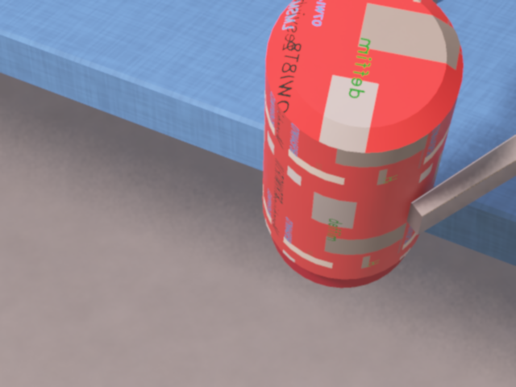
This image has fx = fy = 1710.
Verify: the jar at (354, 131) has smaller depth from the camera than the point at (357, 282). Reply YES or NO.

YES

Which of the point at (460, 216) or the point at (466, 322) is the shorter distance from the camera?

point at (460, 216)

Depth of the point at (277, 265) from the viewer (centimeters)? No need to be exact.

174

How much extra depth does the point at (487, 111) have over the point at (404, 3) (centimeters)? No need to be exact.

27

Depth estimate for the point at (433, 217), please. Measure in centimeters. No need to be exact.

60

